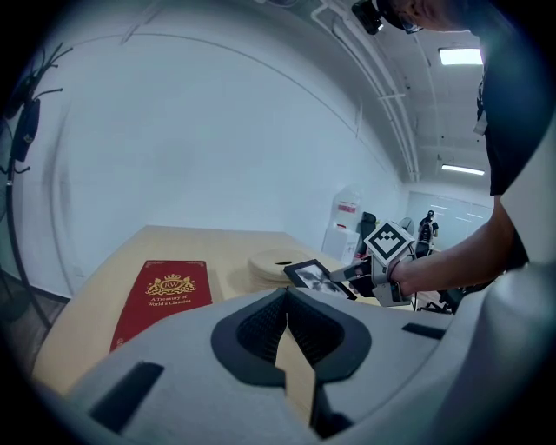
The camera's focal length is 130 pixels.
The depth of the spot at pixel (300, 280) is 27.9 cm.
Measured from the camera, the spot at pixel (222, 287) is 33.0 cm away.
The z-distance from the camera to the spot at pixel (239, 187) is 86.9 cm.
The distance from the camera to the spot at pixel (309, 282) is 28.1 cm.
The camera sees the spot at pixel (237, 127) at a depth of 75.0 cm.
